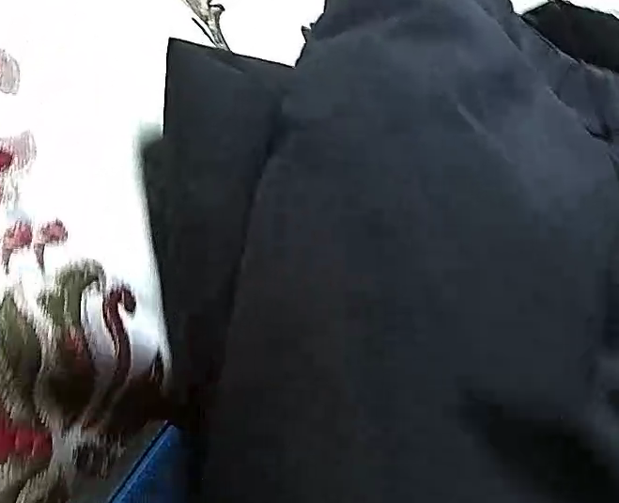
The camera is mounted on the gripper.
As far as I can tell, the point at (x=325, y=416) is 86 millimetres from the camera.
The distance from the camera to the point at (x=323, y=290) is 91 millimetres.
The camera sees the point at (x=157, y=465) at a depth of 93 millimetres.
In this image, the depth of the point at (x=124, y=198) is roughly 117 millimetres.
Relative to the camera, the point at (x=163, y=401) sits at a depth of 109 millimetres.
Along the camera's viewing axis, the point at (x=441, y=240) is 94 millimetres out.
Relative to the camera, the point at (x=71, y=150) sits at a depth of 111 millimetres.
In the real scene, the point at (x=441, y=240) and the point at (x=323, y=290) are separated by 21 millimetres, point to point.
